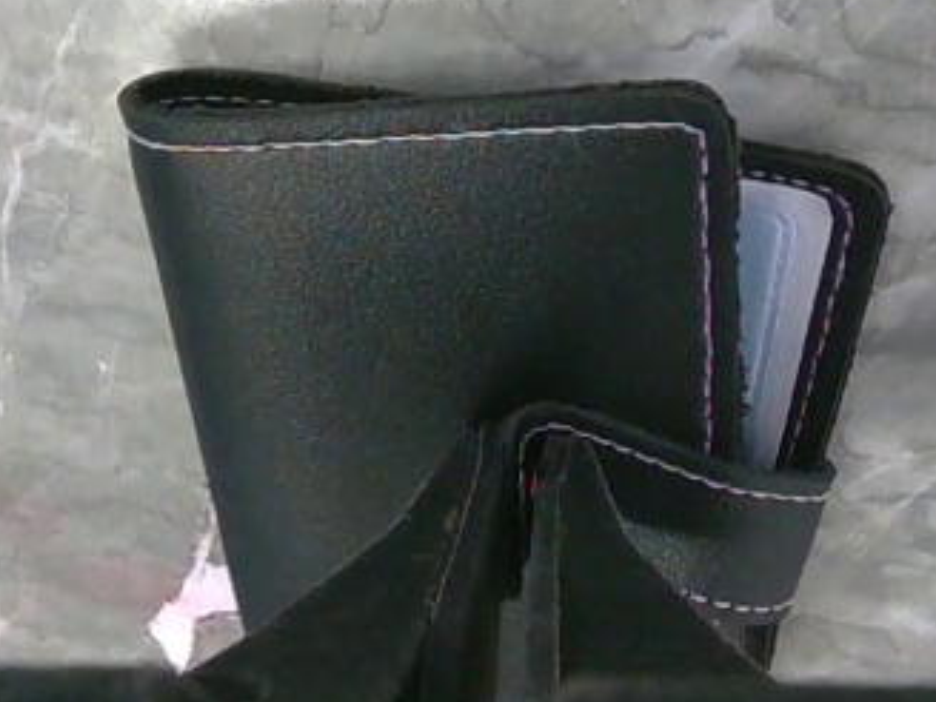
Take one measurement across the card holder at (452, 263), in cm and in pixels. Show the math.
Physical size ~ 7.9 cm
Opposite edges: (176, 338), (845, 376)
Apparent size = sqrt((845 - 176)**2 + (376 - 338)**2) = 670 px
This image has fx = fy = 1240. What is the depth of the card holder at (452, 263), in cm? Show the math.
Distance from the camera = focal length * physical size / apparent size = 1240 * 7.9 / 670 = 14.6 cm
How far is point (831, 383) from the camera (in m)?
0.146
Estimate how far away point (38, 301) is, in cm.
16.4
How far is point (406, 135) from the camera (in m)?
0.129
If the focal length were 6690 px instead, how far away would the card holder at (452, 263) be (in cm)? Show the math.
Distance from the camera = focal length * physical size / apparent size = 6690 * 7.9 / 670 = 78.9 cm
